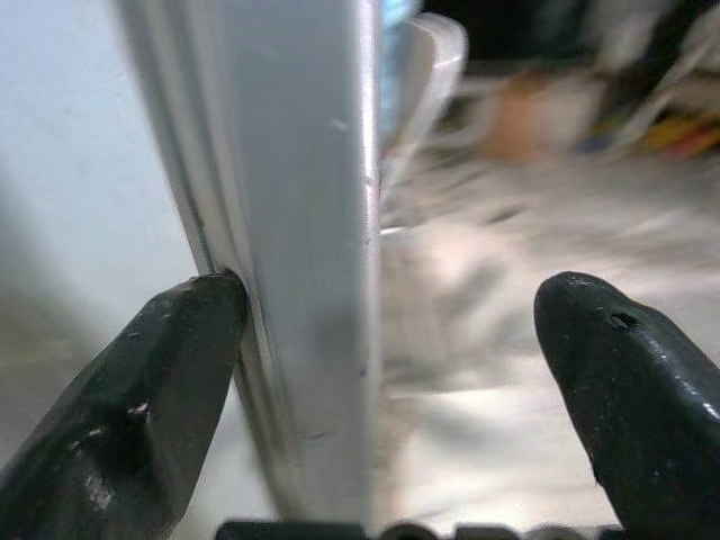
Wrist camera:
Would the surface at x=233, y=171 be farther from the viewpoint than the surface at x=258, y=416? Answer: Nope
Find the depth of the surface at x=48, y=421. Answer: 6.0 cm
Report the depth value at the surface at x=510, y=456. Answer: 92.6 cm
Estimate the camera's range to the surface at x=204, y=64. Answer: 7.3 cm
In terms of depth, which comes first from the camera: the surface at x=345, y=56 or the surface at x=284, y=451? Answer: The surface at x=345, y=56
